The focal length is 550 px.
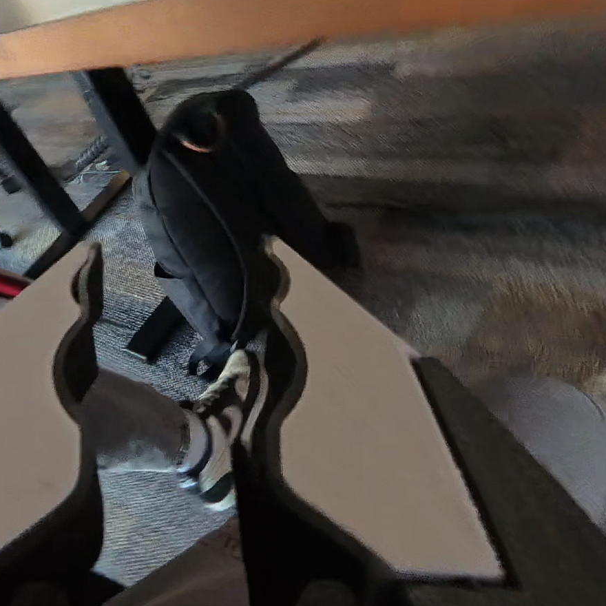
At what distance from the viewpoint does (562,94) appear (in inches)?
52.63

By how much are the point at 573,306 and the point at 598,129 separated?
45.0 cm

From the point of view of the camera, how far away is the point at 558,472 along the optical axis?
1.222 ft

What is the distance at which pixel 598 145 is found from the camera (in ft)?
3.941

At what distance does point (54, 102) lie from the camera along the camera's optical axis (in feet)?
8.130

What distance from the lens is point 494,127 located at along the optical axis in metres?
1.333

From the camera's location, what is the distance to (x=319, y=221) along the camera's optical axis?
3.514 ft

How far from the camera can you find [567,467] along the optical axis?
0.374 meters

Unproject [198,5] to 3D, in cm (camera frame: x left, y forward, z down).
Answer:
(5.0, 24.2, -13.4)

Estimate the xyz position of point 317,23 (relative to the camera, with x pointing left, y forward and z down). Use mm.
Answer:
(-2, 226, -112)

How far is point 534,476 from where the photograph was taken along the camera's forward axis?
0.266 feet

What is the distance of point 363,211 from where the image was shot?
4.193ft
